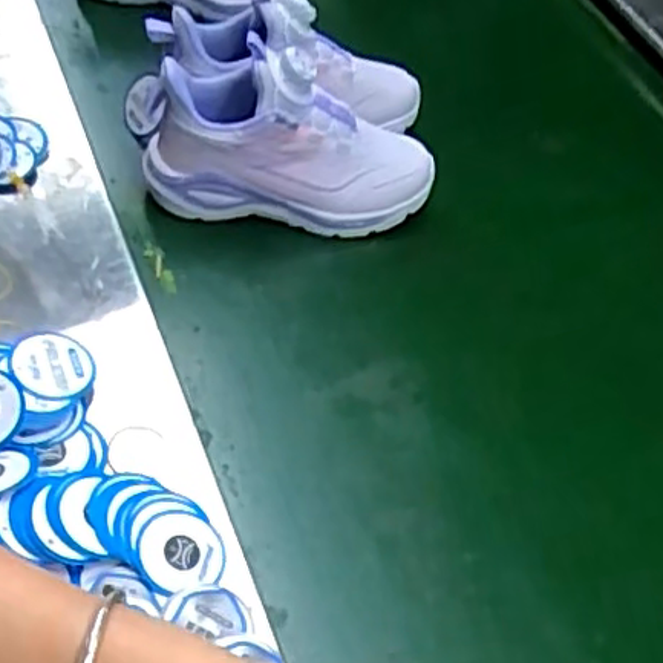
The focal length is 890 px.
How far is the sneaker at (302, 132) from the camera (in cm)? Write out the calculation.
Edges: (146, 141), (436, 175)
Real size across the view: about 20.7 cm
Size in the image = sqrt((436 - 146)^2 + (175 - 141)^2) = 292 px
Distance from the camera = focal length * real size / size in the image = 890 * 20.7 / 292 = 63.1 cm
